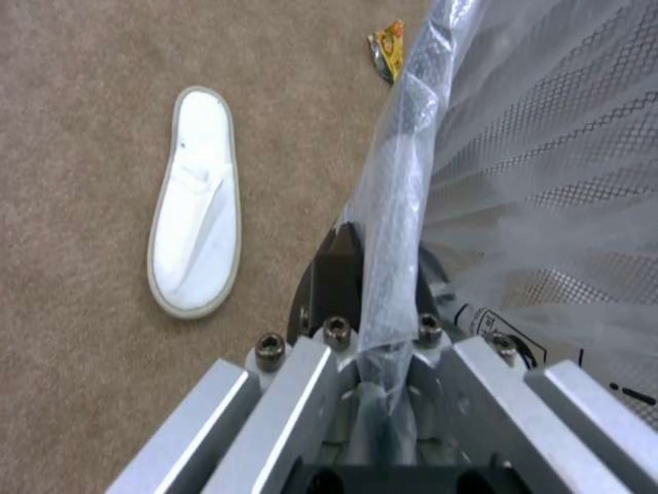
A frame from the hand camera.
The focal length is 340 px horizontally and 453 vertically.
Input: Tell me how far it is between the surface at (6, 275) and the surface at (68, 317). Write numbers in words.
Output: seven centimetres
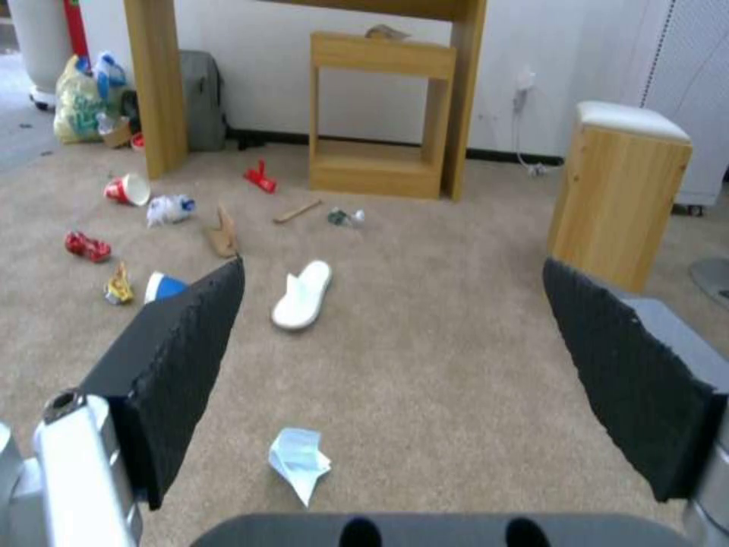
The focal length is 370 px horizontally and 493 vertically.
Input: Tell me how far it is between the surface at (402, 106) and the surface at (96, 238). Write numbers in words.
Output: one hundred fifty-eight centimetres
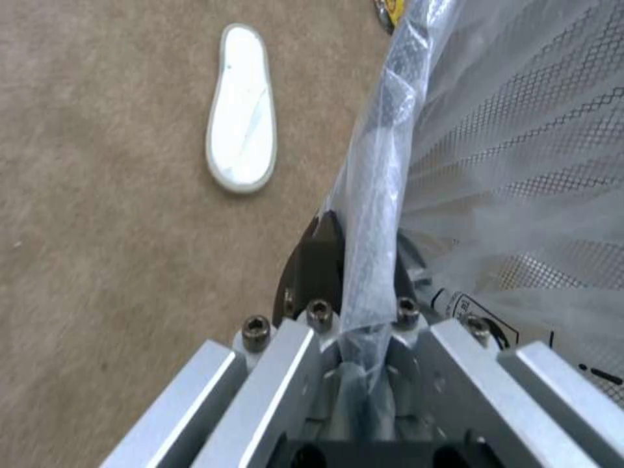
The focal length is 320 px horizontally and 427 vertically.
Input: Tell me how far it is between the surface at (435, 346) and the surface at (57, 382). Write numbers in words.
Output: forty-two centimetres
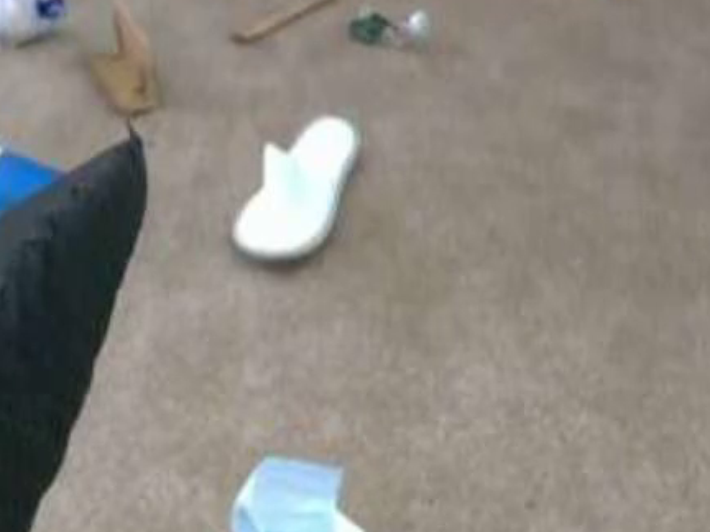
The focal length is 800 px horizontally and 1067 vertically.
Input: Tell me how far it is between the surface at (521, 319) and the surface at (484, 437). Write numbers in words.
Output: fifteen centimetres
